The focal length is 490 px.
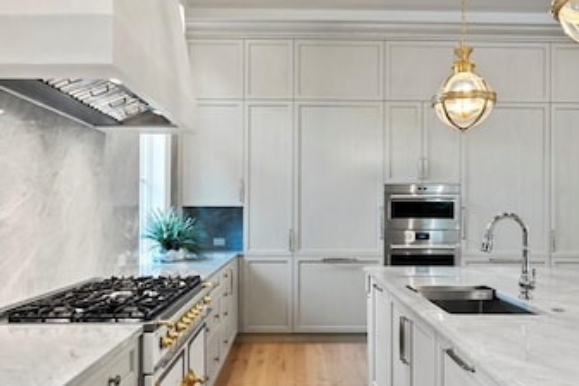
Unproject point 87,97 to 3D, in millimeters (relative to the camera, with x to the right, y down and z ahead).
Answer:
(-874, -412, 2121)

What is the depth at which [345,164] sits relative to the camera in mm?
4453

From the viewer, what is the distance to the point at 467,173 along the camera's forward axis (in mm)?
4455

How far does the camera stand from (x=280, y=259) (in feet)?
14.5

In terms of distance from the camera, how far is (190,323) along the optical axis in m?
2.11

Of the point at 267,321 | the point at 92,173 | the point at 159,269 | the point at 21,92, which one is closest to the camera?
the point at 21,92

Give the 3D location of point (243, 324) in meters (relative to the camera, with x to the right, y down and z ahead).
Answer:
(-0.41, 1.19, 4.38)

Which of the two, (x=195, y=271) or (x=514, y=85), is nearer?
(x=195, y=271)

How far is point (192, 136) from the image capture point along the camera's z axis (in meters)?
4.46

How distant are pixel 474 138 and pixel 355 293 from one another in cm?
179

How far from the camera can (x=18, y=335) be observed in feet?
5.10

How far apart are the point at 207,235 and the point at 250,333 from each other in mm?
998

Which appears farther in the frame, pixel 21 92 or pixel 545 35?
pixel 545 35

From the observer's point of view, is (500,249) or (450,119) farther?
(500,249)

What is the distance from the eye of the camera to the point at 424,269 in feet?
10.2

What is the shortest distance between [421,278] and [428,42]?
2.64m

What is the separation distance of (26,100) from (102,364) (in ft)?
3.98

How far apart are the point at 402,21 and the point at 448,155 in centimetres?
136

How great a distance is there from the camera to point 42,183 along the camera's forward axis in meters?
2.15

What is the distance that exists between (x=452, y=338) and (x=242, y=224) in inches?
127

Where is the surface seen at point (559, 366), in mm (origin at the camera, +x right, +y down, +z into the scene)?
(669, 430, 1192)

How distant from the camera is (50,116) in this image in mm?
2227

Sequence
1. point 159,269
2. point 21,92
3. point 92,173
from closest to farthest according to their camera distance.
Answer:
point 21,92 < point 92,173 < point 159,269
